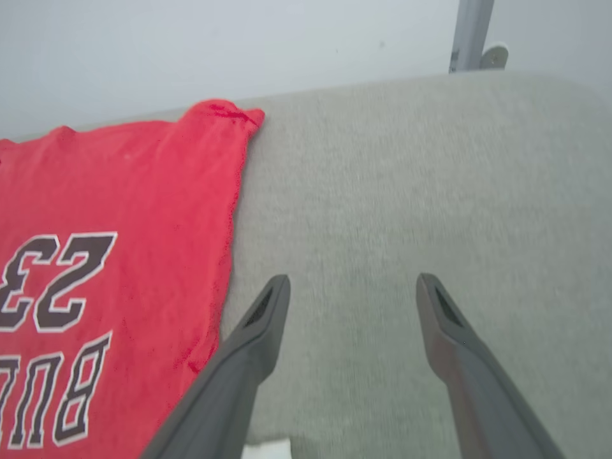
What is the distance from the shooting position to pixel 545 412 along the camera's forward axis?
165 millimetres

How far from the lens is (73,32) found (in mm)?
435

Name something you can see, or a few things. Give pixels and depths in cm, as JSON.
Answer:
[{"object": "garment", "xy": [85, 255], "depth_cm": 28.5}, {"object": "metal post", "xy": [470, 31], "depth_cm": 41.7}]

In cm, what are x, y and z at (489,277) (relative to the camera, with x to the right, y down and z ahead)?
(12.9, 3.4, 20.8)

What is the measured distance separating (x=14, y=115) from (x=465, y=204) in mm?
691

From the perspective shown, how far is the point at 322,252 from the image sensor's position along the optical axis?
242mm

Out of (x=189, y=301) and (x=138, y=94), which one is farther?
(x=138, y=94)

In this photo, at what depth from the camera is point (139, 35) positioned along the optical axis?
0.438 meters

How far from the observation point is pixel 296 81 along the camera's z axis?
1.598ft

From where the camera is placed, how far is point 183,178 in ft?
0.999

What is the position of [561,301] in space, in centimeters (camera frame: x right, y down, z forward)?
(17.3, 4.9, 19.2)

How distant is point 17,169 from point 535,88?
567 millimetres

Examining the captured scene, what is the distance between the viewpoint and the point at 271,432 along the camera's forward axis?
20.0cm

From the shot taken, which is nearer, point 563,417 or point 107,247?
point 563,417

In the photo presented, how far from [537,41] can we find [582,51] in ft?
0.298

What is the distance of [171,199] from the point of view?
0.970ft

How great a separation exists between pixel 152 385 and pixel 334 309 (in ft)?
0.418

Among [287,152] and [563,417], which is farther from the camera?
[287,152]
